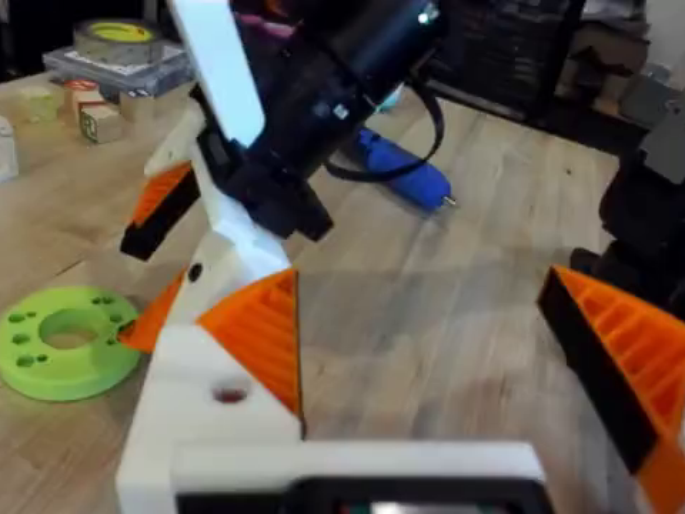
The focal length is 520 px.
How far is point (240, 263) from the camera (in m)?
0.23
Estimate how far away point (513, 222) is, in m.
0.61
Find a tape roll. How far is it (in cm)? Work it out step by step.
Position in the image: (114, 42)
Edge pixels: (74, 42), (153, 42)
Size in pixels = 153 - 74 = 79 px
Physical size ≈ 9.8 cm
Depth = focal length × physical size / size in pixels = 520 × 9.8 / 79 = 64.5 cm
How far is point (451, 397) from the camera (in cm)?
37.4
